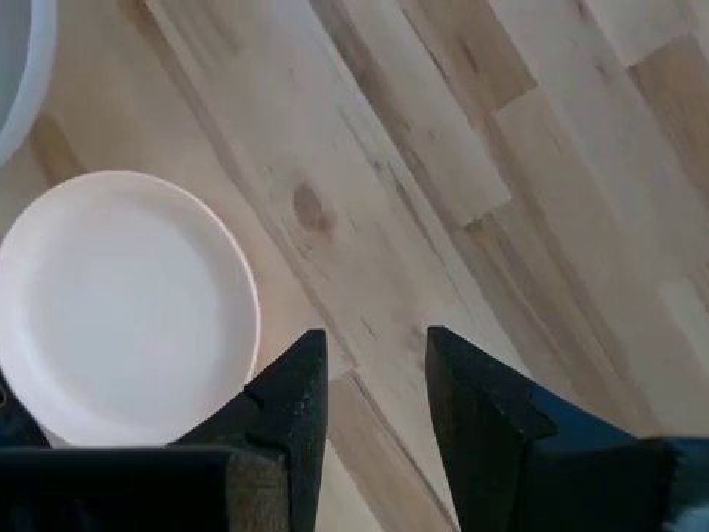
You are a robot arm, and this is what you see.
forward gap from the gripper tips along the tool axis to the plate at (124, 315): 197 mm
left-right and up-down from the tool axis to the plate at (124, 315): Left: 153 mm; down: 89 mm
